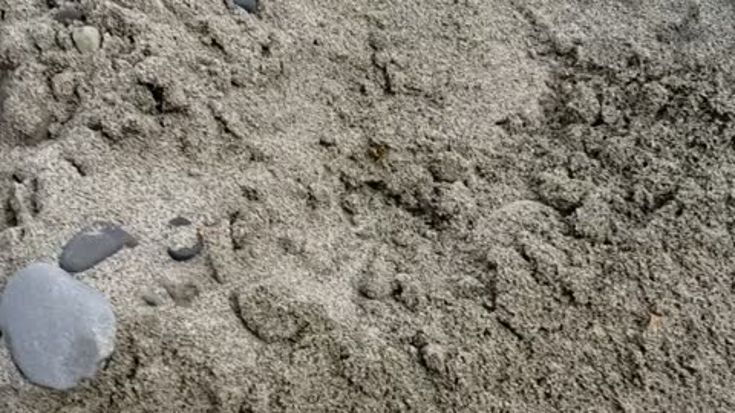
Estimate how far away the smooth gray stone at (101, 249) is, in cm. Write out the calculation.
Opposite edges: (59, 265), (125, 230)
Actual size: about 3.6 cm
Size in pixels = sqrt((125 - 59)^2 + (265 - 230)^2) = 75 px
Focal length: about 1150 px
Depth = focal length * actual size / size in pixels = 1150 * 3.6 / 75 = 55.2 cm
